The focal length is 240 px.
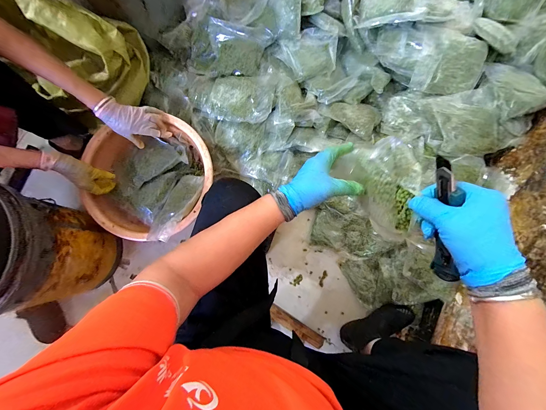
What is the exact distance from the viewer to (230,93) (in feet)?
2.444

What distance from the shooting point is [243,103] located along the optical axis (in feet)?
2.438

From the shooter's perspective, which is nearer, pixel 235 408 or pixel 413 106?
pixel 235 408

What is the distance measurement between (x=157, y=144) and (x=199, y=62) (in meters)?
0.358

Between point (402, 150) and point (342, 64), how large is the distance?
72.6cm

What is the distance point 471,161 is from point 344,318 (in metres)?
0.611

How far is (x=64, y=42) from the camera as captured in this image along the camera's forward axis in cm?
87.7

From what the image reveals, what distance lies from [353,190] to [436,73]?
2.152ft

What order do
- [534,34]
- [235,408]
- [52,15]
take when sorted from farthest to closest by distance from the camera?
[534,34] > [52,15] > [235,408]

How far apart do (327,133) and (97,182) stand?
0.722 metres

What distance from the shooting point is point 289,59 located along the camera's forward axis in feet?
2.615

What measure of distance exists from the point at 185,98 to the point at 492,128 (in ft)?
3.102

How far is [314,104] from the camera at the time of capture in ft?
2.586

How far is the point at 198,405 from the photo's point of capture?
0.655 ft

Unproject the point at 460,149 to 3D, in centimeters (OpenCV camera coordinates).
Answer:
(56.8, -16.8, 72.0)

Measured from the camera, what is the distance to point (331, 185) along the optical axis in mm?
358

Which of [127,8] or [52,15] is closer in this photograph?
[52,15]

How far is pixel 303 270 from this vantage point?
82.1 centimetres

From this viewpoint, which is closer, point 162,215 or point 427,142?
point 162,215

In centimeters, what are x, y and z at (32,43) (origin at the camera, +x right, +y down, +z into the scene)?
(-76.9, -51.7, 76.1)

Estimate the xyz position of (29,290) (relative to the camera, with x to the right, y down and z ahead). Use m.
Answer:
(-0.517, 0.181, 0.504)

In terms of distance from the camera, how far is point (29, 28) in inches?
28.35

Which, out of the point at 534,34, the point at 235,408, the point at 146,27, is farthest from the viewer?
the point at 146,27
